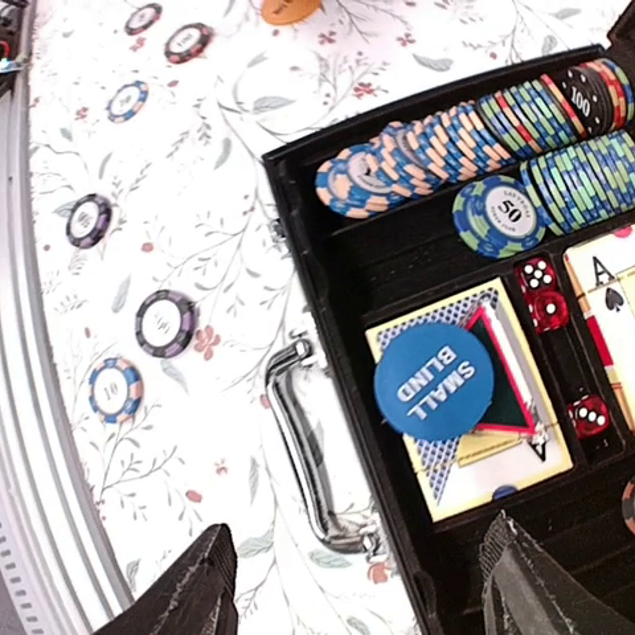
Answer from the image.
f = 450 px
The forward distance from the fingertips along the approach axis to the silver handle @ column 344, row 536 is 8 cm.
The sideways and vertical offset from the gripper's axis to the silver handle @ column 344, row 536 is 1 cm left and 10 cm down.
